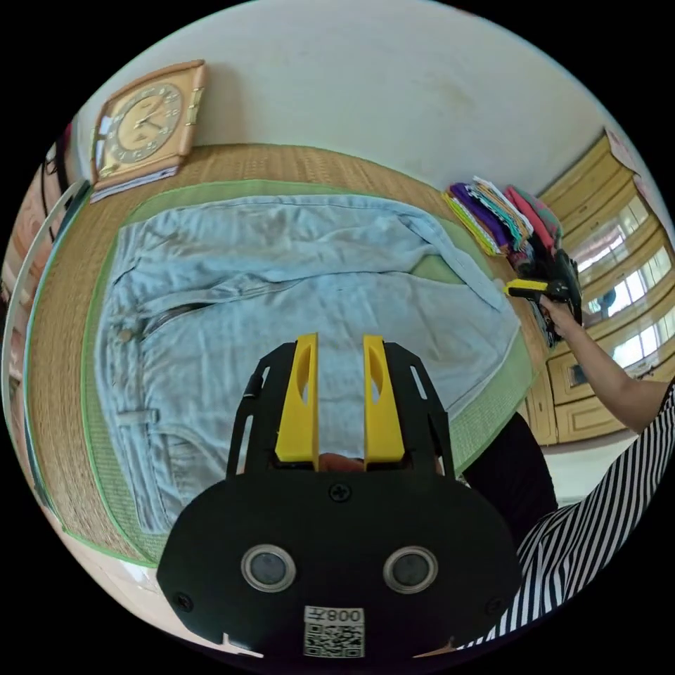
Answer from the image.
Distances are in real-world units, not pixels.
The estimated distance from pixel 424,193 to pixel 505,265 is 0.618 metres.
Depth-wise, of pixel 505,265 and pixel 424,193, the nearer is pixel 424,193.
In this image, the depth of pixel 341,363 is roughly 0.280 metres.
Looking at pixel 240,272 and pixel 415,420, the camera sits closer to pixel 415,420.
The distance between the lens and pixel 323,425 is 0.245 metres.
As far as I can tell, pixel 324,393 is 0.259 metres from the camera.
